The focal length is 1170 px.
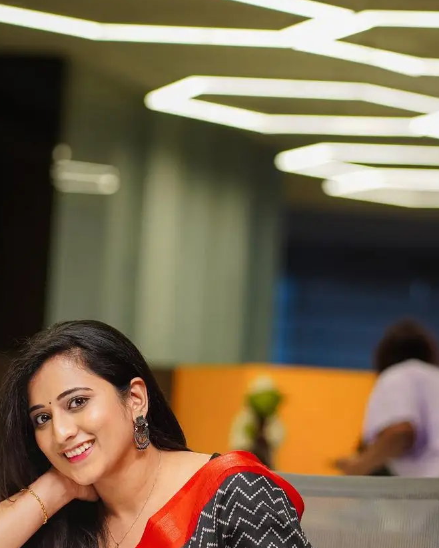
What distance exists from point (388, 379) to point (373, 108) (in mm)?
3259

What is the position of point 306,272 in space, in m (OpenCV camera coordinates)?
(0.94, -0.01, 12.83)

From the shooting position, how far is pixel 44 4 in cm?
534

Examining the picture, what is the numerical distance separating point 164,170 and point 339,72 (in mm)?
2149

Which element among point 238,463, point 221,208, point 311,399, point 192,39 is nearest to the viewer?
point 238,463

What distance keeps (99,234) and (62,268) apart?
0.40 m

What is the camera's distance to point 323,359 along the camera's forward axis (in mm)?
12471

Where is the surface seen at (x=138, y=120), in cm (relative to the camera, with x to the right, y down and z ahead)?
(-52, -98, 750)

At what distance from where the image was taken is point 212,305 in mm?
8273

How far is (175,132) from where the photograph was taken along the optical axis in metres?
7.70

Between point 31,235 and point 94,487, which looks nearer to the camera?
point 94,487

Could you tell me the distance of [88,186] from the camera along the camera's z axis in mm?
7075

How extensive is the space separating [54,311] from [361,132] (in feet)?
7.06

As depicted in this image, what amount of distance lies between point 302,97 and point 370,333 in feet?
21.7

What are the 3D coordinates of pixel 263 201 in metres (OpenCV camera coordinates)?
(0.33, -0.54, 8.83)

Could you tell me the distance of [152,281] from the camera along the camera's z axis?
25.1ft

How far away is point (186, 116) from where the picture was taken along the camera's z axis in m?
7.33

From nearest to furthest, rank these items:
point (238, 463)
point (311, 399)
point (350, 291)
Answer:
point (238, 463) → point (311, 399) → point (350, 291)

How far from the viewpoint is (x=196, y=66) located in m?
6.17

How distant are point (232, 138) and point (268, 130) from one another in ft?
2.56

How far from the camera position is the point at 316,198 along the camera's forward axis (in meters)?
10.3

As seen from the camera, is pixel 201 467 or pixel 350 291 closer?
pixel 201 467

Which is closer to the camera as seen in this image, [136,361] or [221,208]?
[136,361]
